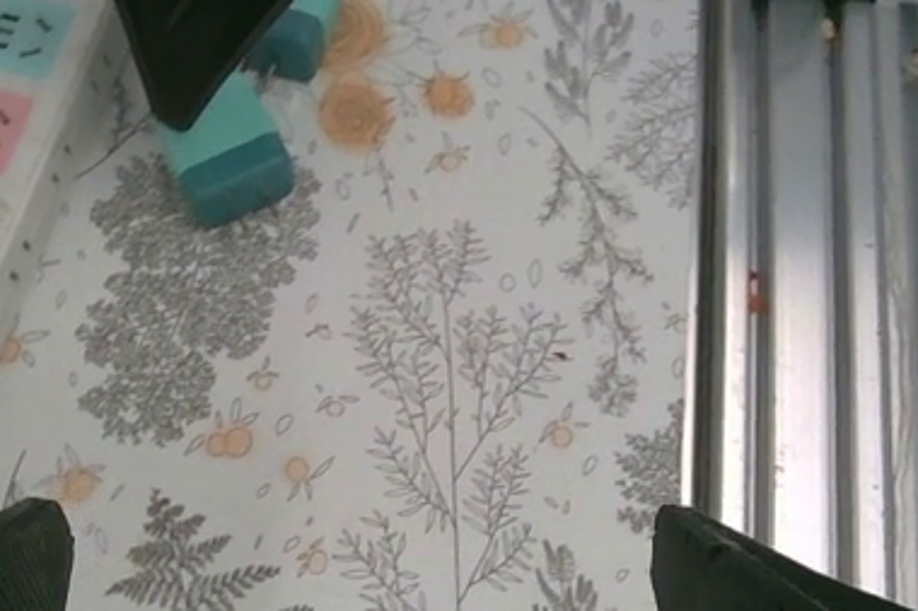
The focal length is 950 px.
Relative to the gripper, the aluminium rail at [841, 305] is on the right.
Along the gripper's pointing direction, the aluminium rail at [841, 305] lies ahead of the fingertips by 7.1 inches.
